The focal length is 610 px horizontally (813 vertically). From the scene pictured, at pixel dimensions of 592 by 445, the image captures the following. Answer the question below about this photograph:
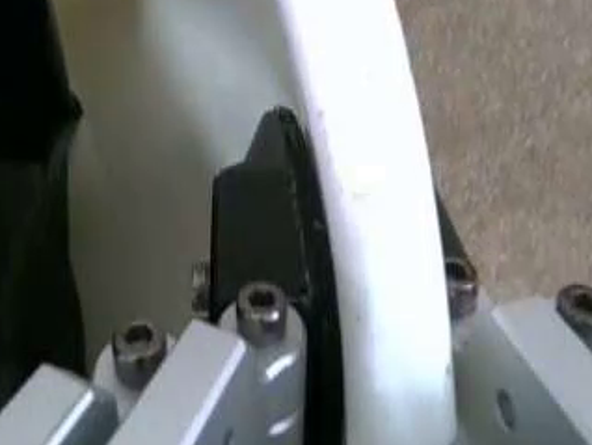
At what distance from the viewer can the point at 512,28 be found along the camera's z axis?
0.322m

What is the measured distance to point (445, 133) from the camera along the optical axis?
0.328 m

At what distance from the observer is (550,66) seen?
12.60 inches

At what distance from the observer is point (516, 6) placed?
1.055ft

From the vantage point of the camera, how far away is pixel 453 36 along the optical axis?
326 millimetres

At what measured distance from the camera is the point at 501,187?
324 millimetres

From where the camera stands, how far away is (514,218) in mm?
323
